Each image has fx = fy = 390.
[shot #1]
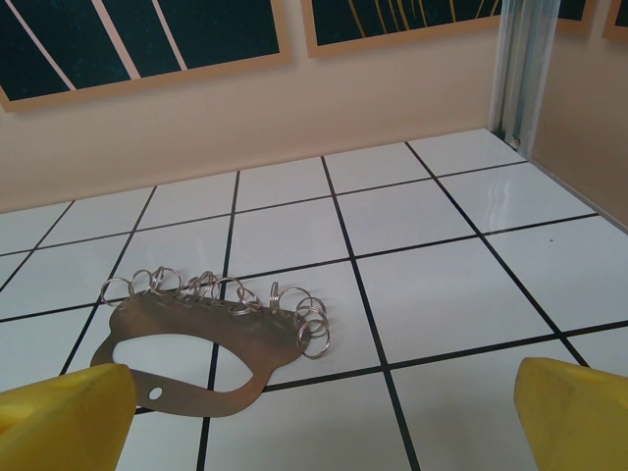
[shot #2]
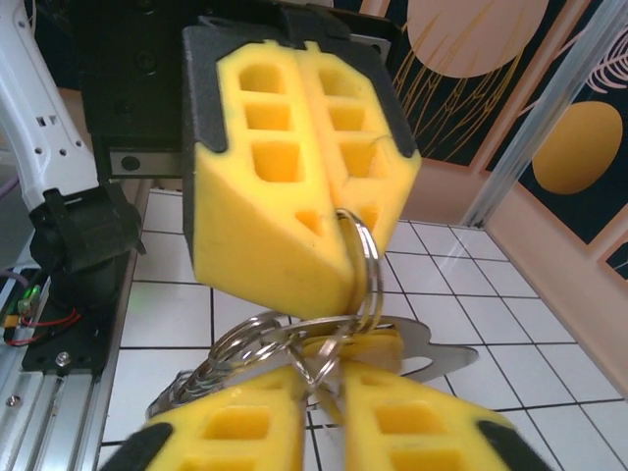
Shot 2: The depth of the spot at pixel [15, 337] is 15 in.
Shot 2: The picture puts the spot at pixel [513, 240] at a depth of 33 in.
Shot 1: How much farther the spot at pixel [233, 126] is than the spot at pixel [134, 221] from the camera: 3 in.
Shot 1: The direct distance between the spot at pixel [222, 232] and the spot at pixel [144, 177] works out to 8 in.
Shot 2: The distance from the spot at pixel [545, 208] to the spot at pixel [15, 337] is 35 in.
